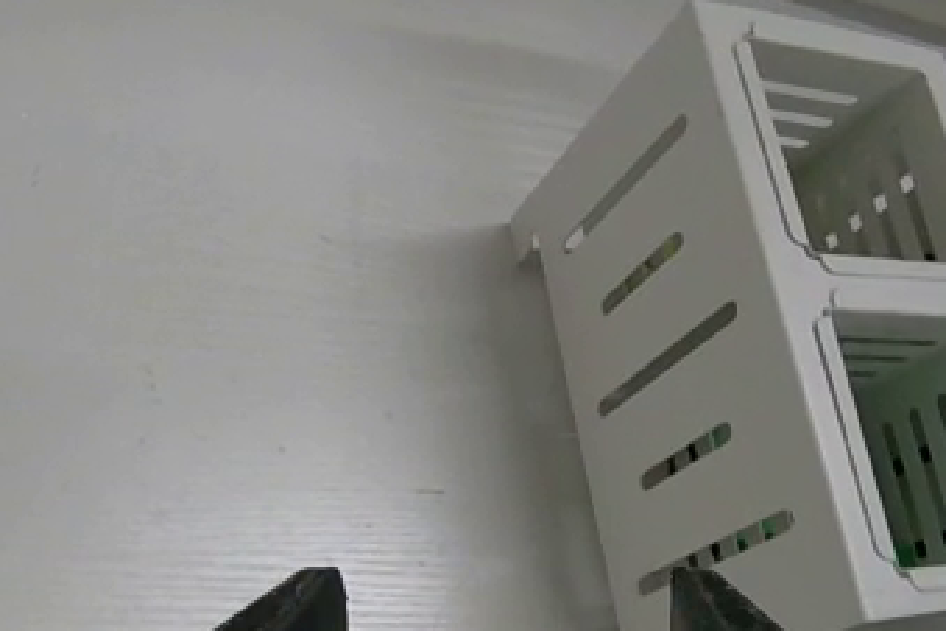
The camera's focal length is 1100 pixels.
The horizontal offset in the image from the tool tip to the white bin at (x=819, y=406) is 7.9 cm right.
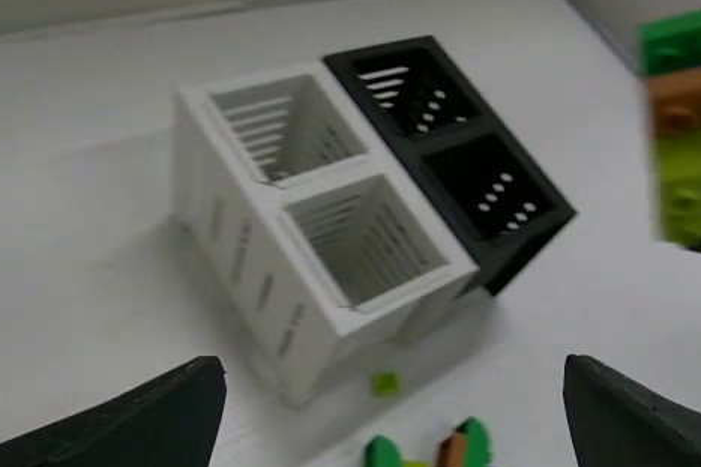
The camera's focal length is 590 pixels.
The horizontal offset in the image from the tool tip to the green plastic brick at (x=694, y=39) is 9.6 cm right.
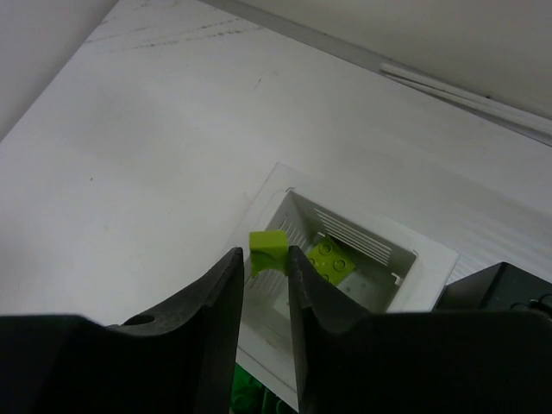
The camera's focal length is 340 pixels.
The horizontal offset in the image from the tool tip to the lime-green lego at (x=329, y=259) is 4.4 cm right.
